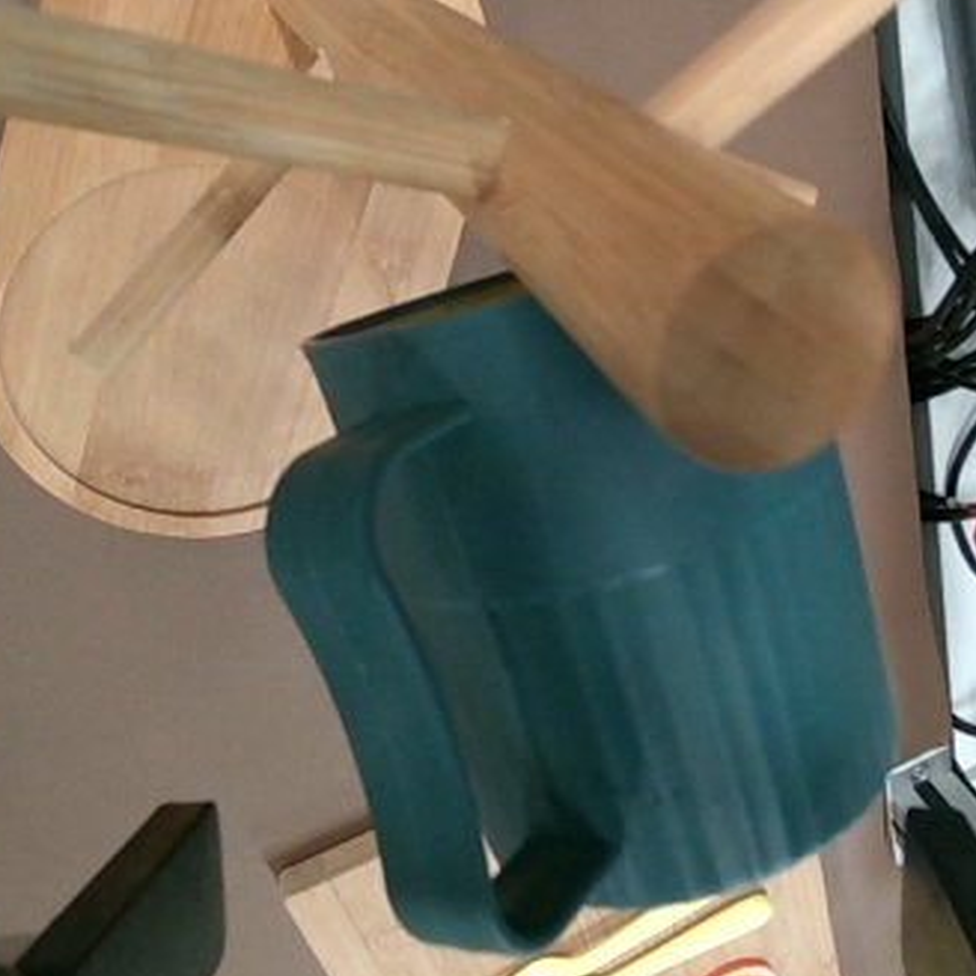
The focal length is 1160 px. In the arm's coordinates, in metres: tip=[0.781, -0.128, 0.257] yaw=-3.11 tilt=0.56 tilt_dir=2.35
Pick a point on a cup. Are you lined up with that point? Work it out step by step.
Cup: at (593, 665)
Where the gripper would land: (557, 865)
Gap right in the image ≈ 0.010 m
Gap up in the image ≈ 0.027 m
Image right, in the arm's axes = (cos(yaw), sin(yaw)) = (cos(-3.11), sin(-3.11)) = (-1.000, -0.032)
Image up, in the arm's axes = (-sin(yaw), cos(yaw)) = (0.032, -1.000)
Move = gap right · image right + gap up · image up = 0.010 · (-1.000, -0.032) + 0.027 · (0.032, -1.000) = (-0.009, -0.027) m
Target = tip + move = (0.781, -0.128) + (-0.009, -0.027) = (0.772, -0.155) m
Distance to move = √((-0.009)² + (-0.027)²) = 0.028 m
Lined up (within 0.02 m)? 0.028 ≥ 0.02, so no
